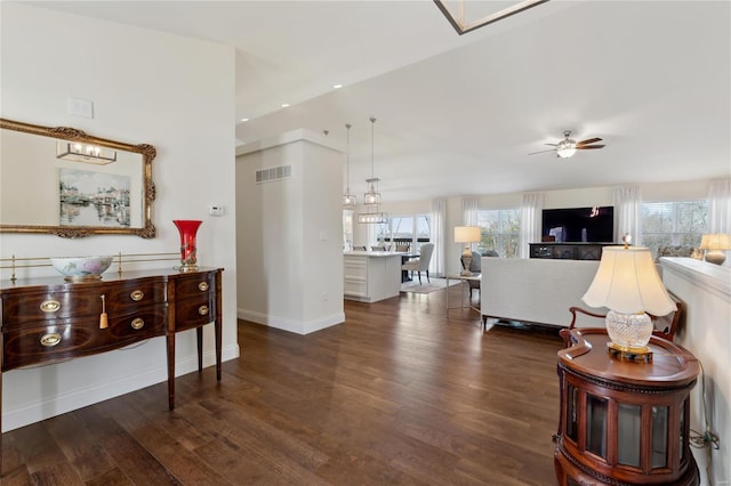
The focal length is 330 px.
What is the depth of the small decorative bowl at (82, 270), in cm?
195.2
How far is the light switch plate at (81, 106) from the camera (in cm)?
229.7
